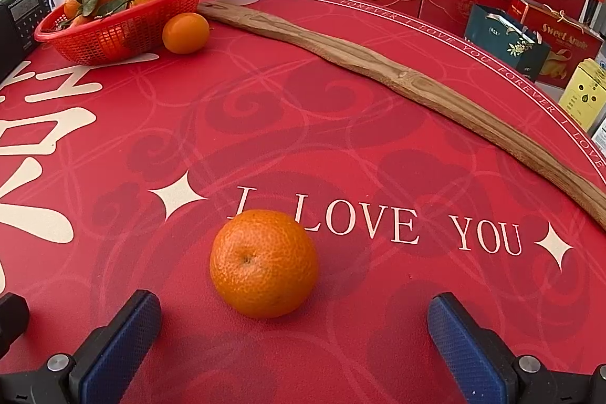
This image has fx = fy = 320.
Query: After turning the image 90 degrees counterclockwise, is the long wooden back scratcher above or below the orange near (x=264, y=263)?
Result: Above
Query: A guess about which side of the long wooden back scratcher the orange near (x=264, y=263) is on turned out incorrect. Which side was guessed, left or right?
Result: Right
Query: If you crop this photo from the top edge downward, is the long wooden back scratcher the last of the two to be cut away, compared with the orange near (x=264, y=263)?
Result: No
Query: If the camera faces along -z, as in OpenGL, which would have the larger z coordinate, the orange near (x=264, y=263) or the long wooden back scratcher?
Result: The orange
